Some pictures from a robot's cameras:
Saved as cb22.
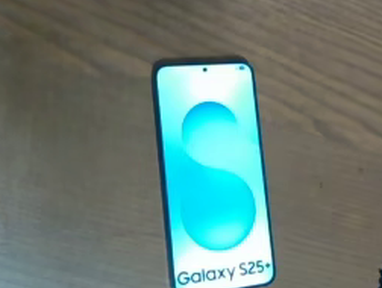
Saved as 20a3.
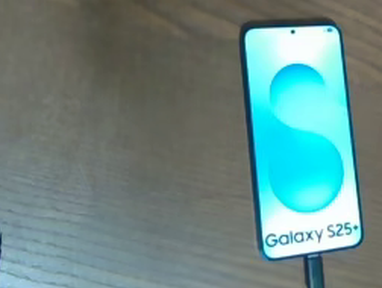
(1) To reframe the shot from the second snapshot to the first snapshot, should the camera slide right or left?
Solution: Right
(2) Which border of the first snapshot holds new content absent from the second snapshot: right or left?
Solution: Right
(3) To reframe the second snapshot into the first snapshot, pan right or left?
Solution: Right
